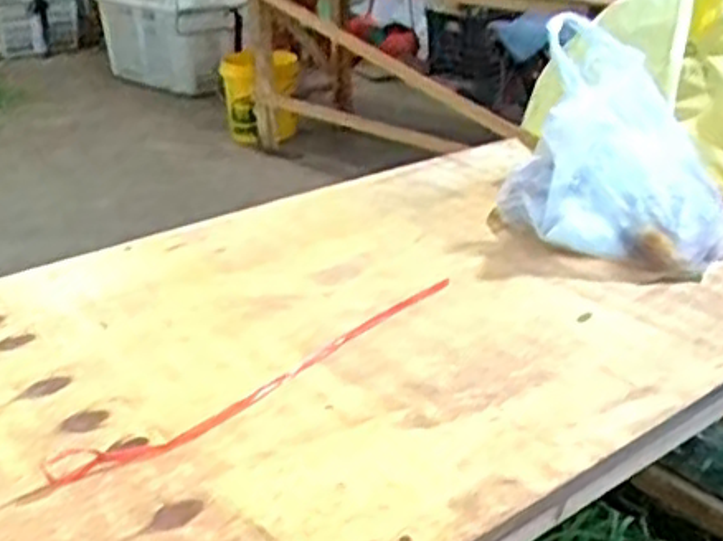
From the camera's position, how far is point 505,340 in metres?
0.63

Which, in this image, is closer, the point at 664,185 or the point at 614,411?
the point at 614,411

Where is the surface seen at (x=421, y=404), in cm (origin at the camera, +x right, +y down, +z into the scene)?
(3.7, 8.2, 56.1)

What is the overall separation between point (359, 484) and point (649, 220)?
35.9cm

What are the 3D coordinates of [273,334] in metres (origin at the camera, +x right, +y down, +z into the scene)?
(-0.063, 0.045, 0.661)

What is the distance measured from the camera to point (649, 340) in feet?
2.07

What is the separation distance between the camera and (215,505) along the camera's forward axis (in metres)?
0.48

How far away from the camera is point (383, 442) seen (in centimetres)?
52.7

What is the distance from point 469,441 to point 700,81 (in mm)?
750

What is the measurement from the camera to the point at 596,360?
60.8 cm

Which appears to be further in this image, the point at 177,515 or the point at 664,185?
the point at 664,185

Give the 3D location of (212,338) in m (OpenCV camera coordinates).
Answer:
(-0.104, 0.048, 0.648)

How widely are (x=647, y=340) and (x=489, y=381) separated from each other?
0.416 feet

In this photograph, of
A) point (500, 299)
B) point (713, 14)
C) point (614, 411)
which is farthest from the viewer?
point (713, 14)

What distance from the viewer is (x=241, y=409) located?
56.0 cm

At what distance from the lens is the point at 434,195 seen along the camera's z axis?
0.89 metres

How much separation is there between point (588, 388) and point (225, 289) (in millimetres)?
290

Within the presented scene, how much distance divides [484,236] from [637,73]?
19.3 centimetres

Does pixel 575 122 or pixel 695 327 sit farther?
pixel 575 122

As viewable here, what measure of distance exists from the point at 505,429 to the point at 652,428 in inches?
3.53

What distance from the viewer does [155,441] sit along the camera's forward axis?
1.771 ft

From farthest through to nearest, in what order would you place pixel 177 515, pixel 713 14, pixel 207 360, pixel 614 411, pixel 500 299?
pixel 713 14, pixel 500 299, pixel 207 360, pixel 614 411, pixel 177 515

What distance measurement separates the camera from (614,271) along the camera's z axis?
0.73 meters
